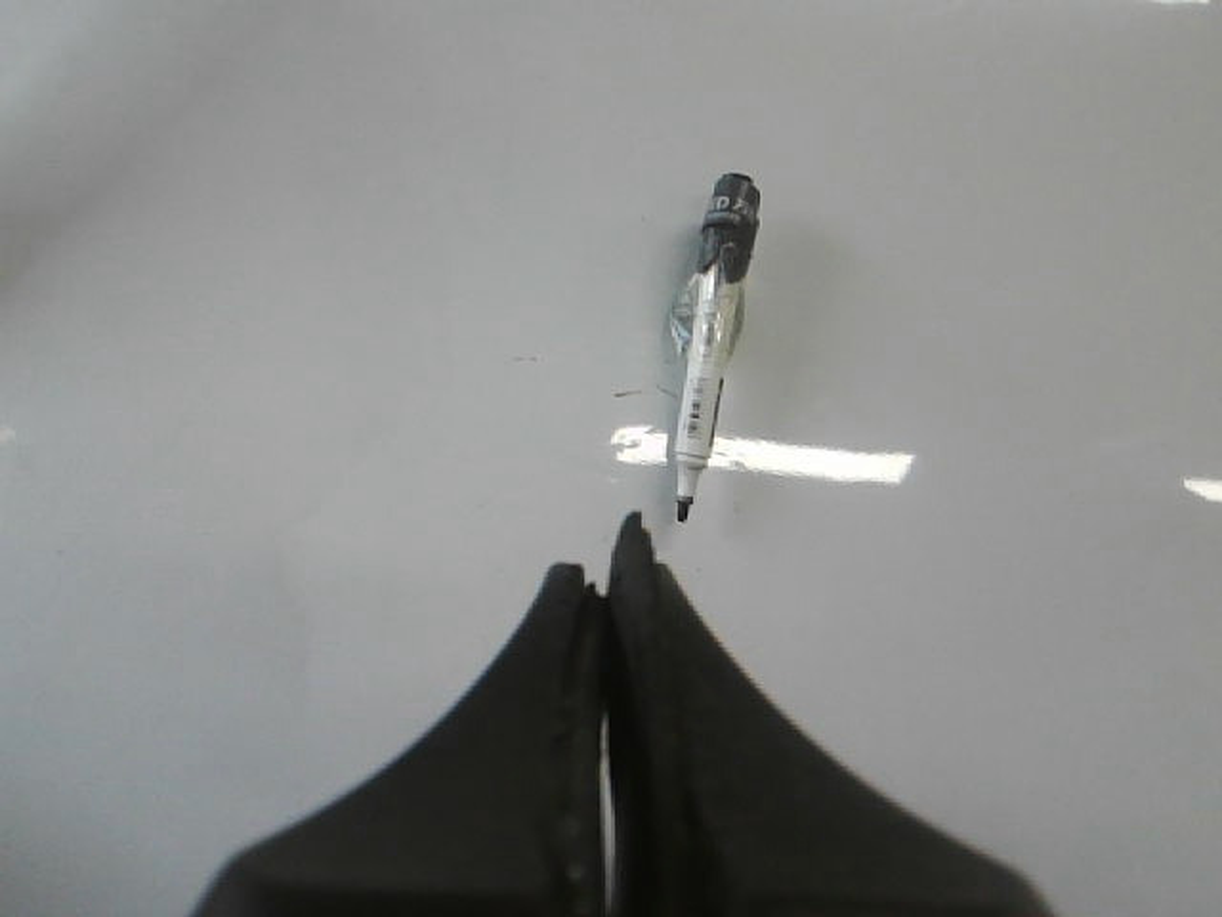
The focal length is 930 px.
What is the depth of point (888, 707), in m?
0.38
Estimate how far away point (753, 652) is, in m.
0.38
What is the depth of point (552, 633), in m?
0.10
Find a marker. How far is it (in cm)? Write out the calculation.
Position in the image: (732, 218)
Edge pixels: (679, 518), (734, 175)
Apparent span = √((734 - 679)² + (518 - 175)²) = 347 px
Physical span ≈ 13.7 cm
Distance from the camera = focal length · physical span / apparent span = 930 · 13.7 / 347 = 36.7 cm
